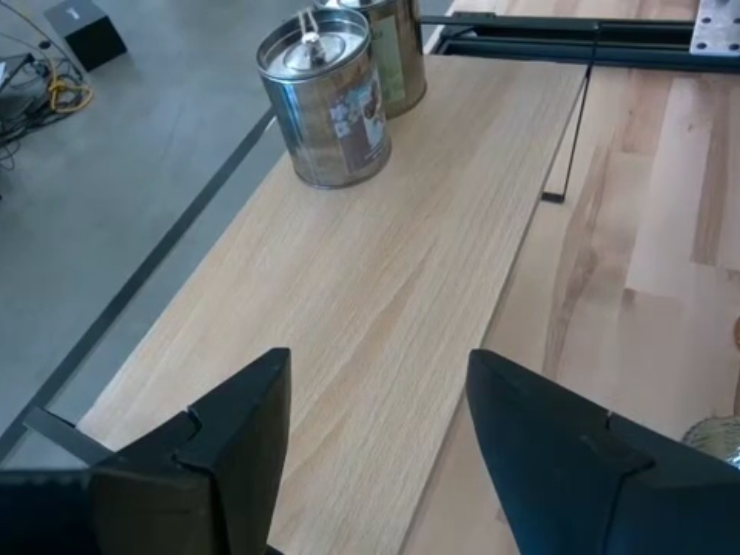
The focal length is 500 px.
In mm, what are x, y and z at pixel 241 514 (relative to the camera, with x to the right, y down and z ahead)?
(-18, 34, 70)

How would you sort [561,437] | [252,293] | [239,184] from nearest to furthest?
[561,437] → [252,293] → [239,184]

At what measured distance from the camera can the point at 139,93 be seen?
262.5 centimetres

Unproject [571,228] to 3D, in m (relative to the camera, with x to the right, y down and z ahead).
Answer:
(0.197, -0.048, 0.506)

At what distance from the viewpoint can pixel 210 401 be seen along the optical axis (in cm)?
7.7

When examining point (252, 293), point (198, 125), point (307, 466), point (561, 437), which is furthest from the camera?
point (198, 125)

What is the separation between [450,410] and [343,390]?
0.058 meters

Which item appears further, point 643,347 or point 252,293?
point 643,347

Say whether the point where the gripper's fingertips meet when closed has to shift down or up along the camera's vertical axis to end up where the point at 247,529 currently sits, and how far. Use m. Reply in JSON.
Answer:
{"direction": "down", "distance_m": 0.018}

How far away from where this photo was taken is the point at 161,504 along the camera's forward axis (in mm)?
45

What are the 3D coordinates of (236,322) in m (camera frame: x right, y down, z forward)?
(-0.083, 0.028, 0.305)

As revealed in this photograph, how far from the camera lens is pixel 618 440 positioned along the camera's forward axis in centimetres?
6.8

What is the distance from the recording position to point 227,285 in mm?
323

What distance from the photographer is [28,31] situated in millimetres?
2930

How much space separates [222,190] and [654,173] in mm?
1757

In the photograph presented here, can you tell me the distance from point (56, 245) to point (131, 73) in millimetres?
1324

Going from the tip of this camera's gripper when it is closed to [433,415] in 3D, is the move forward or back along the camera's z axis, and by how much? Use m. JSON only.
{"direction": "forward", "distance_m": 0.150}

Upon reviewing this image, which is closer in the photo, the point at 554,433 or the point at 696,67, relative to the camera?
the point at 554,433

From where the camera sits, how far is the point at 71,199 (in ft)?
7.095

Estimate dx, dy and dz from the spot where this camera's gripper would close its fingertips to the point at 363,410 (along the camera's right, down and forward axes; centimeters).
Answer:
(-0.7, 5.1, 15.5)

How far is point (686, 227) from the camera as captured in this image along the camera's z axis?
484mm

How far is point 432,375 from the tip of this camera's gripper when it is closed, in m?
0.167

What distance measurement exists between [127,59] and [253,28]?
0.802m

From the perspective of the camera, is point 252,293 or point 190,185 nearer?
point 252,293

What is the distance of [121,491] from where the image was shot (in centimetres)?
3.8

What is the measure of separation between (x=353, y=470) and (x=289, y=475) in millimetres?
34

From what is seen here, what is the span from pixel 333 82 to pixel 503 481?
270 mm
